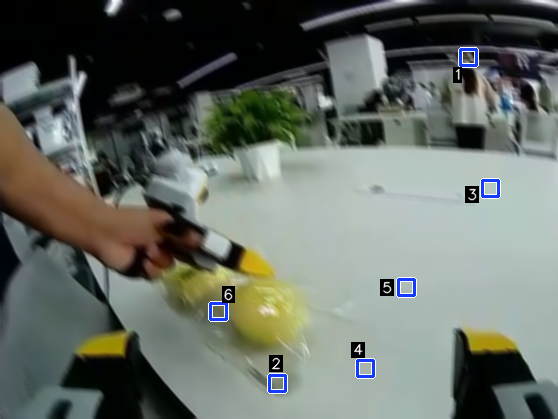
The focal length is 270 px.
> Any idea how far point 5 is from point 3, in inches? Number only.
17.5
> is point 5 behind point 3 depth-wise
nope
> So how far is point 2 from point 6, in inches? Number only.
5.6
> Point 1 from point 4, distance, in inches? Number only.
112.9
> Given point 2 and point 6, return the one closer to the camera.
point 2
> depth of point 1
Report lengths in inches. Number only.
69.8
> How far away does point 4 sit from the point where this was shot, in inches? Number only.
8.1
